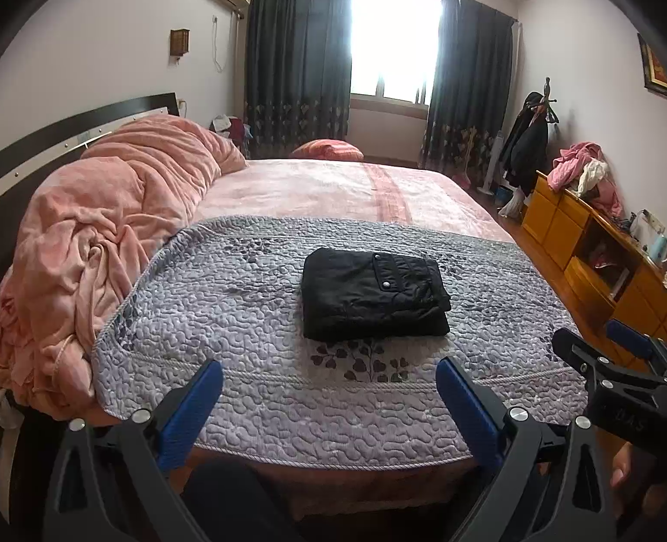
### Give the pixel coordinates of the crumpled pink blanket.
(105,231)

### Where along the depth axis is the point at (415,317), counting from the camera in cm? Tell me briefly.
From the viewpoint of this photo, the point at (415,317) is 51.5 cm away.

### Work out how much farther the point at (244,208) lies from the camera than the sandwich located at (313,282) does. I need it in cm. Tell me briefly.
I'd need a view that shows the sandwich, and this one doesn't.

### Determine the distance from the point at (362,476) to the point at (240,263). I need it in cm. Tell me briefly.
The 3D distance between the point at (362,476) and the point at (240,263) comes to 60.2 cm.

